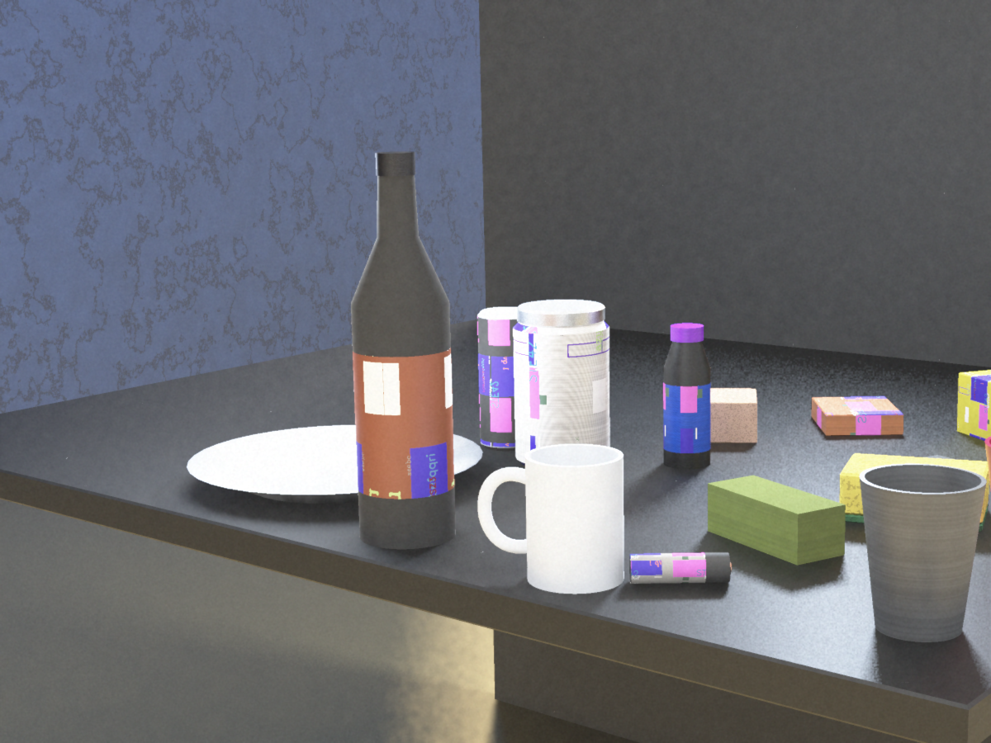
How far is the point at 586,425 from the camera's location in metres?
1.444

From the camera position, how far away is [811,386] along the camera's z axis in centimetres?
181.9

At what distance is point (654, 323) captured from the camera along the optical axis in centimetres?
221.7

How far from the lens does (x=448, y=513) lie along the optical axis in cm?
124.1

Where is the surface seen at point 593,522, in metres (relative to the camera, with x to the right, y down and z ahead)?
(0.068, 0.104, 1.104)

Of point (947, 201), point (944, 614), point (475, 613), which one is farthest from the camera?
point (947, 201)

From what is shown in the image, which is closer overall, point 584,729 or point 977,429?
point 977,429

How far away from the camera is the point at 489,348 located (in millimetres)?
1522

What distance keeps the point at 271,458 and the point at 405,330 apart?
0.352m

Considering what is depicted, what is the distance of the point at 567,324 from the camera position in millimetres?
1426

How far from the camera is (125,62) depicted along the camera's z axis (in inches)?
166.56

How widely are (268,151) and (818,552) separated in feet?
12.687

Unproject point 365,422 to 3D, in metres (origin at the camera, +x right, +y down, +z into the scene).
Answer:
(-0.100, 0.039, 1.220)

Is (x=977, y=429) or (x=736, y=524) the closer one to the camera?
(x=736, y=524)

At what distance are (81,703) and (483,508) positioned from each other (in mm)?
1602

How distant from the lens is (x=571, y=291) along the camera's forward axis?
230.2 centimetres

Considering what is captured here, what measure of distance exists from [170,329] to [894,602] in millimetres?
3668
